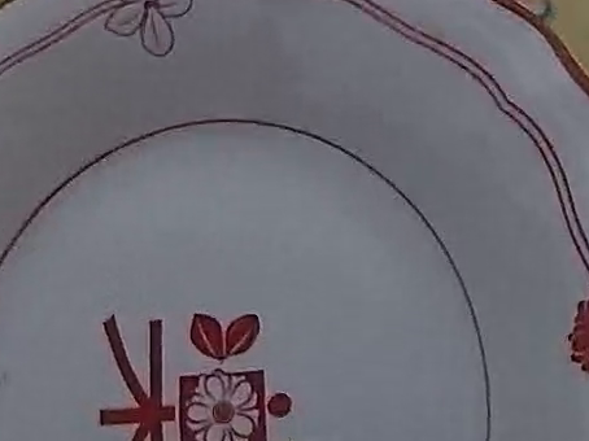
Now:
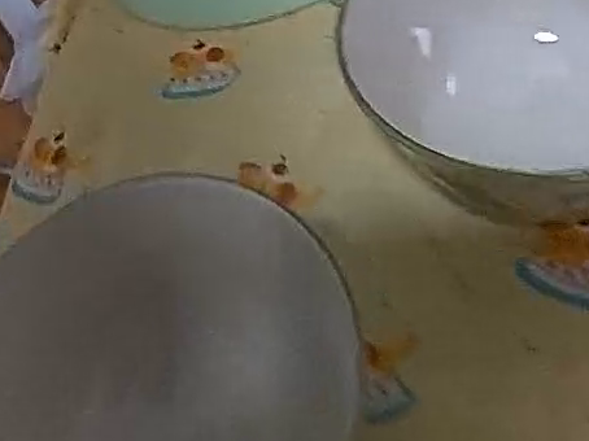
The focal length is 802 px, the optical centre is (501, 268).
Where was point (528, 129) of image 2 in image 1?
out of view
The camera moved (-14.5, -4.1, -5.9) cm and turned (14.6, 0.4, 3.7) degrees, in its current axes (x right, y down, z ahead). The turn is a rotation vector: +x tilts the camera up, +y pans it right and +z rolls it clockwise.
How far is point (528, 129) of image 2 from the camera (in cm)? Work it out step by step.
Match in image 1: out of view, so can't triangulate
Depth by eye: about 27.2 cm
